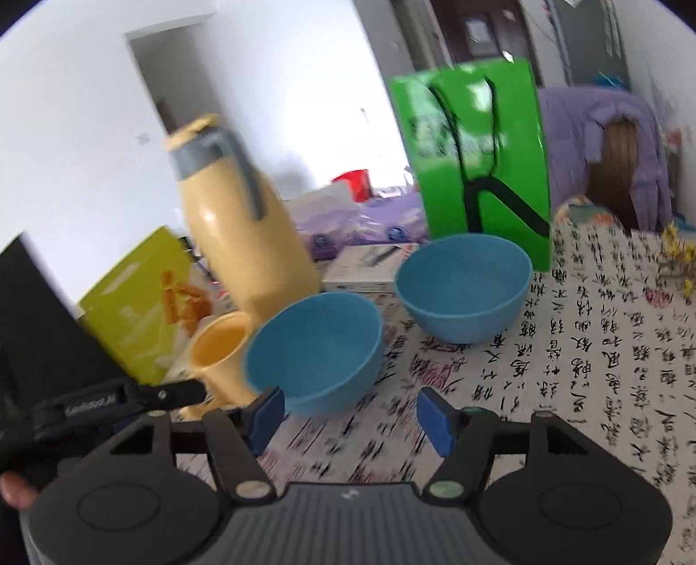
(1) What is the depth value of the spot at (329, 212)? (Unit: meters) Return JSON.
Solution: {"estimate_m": 0.568}
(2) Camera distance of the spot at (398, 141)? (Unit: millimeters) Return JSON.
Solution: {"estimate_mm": 2541}
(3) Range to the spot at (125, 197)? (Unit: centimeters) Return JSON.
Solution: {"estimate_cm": 205.3}
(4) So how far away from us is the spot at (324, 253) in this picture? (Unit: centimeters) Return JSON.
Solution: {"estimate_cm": 58.2}
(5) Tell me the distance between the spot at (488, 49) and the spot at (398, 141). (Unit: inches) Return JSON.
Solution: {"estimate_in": 97.2}
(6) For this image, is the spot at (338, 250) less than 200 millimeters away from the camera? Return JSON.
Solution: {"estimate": false}
